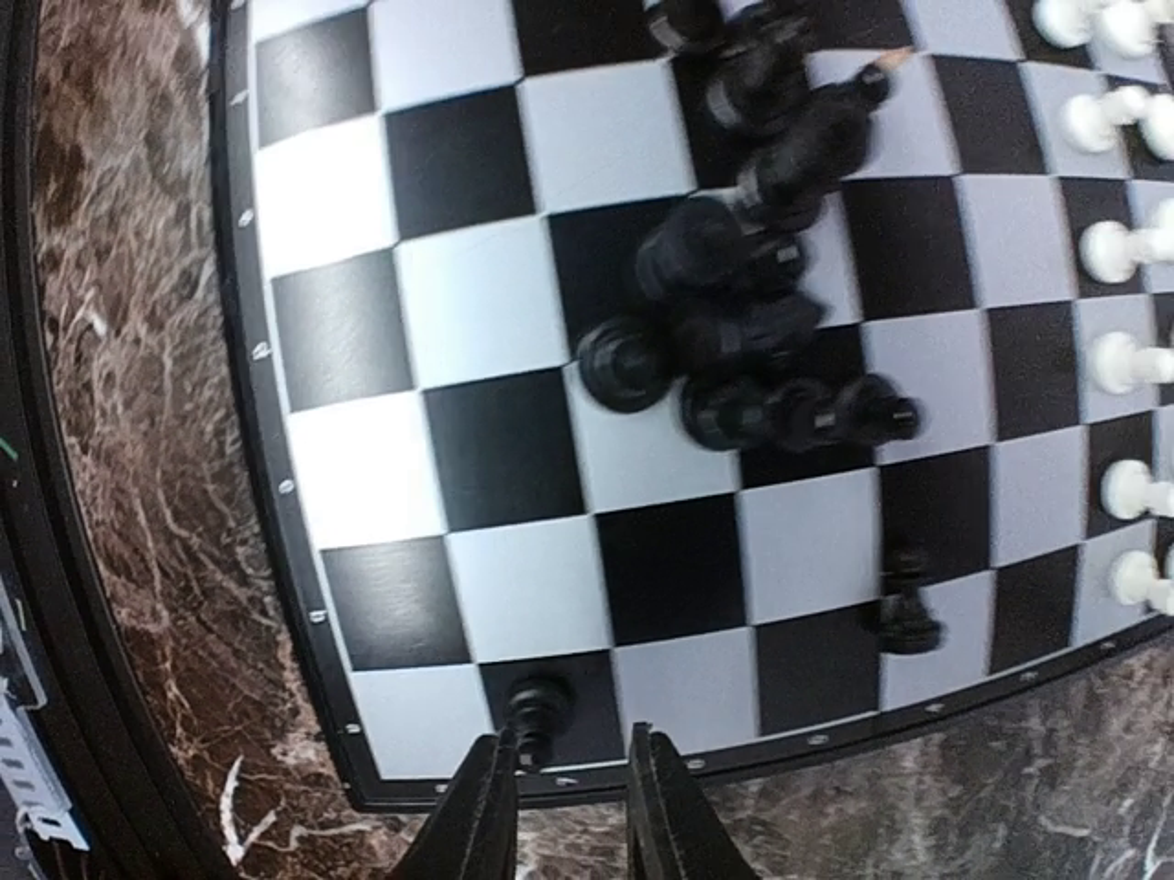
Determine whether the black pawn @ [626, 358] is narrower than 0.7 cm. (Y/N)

N.

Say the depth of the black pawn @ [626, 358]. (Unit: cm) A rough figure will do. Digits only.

12

